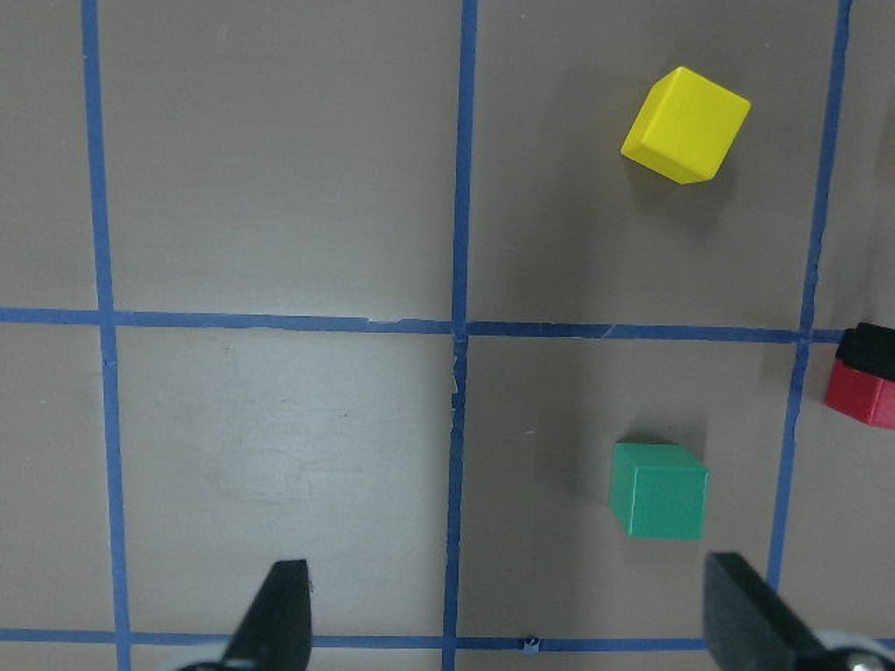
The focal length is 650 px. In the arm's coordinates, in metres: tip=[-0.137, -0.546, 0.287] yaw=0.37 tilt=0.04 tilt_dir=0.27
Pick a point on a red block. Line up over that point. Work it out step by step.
Red block: pixel (859, 394)
Spot straight below the gripper: (457, 371)
Error right in the picture ≈ 0.265 m
Error up in the picture ≈ -0.016 m
Picture right, in the arm's axes = (cos(yaw), sin(yaw)) = (cos(0.37), sin(0.37)) = (0.932, 0.362)
Picture up, in the arm's axes = (-sin(yaw), cos(yaw)) = (-0.362, 0.932)
Move = error right · picture right + error up · picture up = 0.265 · (0.932, 0.362) + (-0.016) · (-0.362, 0.932) = (0.253, 0.081) m
New position = tip + move = (-0.137, -0.546) + (0.253, 0.081) = (0.116, -0.465) m
Length of the move = √(0.253² + 0.081²) = 0.266 m
Already lined up (within 0.02 m)? 0.266 ≥ 0.02, so no
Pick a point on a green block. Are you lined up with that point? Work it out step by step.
Green block: pixel (660, 482)
Spot straight below the gripper: (457, 371)
Error right in the picture ≈ 0.128 m
Error up in the picture ≈ -0.067 m
Picture right, in the arm's axes = (cos(yaw), sin(yaw)) = (cos(0.37), sin(0.37)) = (0.932, 0.362)
Picture up, in the arm's axes = (-sin(yaw), cos(yaw)) = (-0.362, 0.932)
Move = error right · picture right + error up · picture up = 0.128 · (0.932, 0.362) + (-0.067) · (-0.362, 0.932) = (0.144, -0.016) m
New position = tip + move = (-0.137, -0.546) + (0.144, -0.016) = (0.007, -0.562) m
Length of the move = √(0.144² + (-0.016)²) = 0.145 m
Lined up (within 0.02 m)? 0.145 ≥ 0.02, so no
